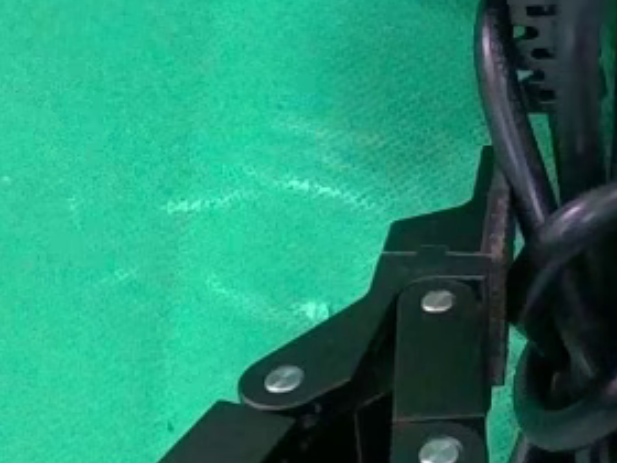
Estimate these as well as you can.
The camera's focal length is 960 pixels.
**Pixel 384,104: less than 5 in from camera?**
no

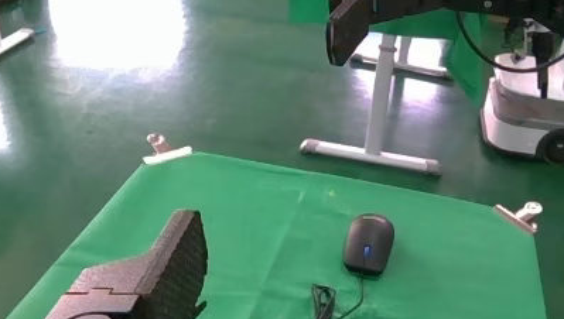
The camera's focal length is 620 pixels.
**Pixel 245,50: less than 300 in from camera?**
yes

